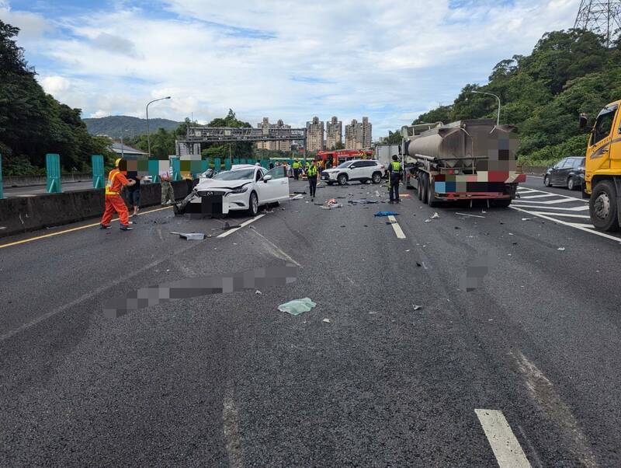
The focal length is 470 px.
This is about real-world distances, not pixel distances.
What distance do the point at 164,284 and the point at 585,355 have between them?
5.01 meters

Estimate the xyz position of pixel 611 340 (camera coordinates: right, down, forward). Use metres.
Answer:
(2.74, 0.97, 4.27)

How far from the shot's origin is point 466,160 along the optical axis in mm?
15016

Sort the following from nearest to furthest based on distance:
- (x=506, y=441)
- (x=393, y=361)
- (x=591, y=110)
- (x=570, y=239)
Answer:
(x=506, y=441), (x=393, y=361), (x=570, y=239), (x=591, y=110)

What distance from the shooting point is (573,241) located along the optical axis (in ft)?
30.8

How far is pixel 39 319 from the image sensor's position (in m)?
4.99

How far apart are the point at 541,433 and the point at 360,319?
90.0 inches

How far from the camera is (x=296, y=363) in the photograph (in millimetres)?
3863

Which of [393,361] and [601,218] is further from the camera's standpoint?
[601,218]

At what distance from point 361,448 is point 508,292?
3861mm

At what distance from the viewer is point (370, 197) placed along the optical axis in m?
22.3

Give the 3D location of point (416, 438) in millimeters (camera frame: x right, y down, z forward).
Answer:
(634, 1224, 2803)

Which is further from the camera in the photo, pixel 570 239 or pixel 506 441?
pixel 570 239

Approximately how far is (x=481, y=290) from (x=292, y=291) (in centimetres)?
242

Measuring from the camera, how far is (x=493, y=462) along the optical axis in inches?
101

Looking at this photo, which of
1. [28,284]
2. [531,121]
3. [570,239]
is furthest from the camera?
[531,121]

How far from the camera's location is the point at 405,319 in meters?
4.86

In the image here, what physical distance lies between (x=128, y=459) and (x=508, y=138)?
48.5 feet

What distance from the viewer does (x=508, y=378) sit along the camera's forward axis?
3.52 metres

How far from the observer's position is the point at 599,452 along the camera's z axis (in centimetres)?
265

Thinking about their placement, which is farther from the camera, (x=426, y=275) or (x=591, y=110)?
(x=591, y=110)

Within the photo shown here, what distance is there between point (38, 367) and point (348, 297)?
330 centimetres

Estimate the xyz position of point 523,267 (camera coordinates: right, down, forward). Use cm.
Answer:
(330, 51, 725)
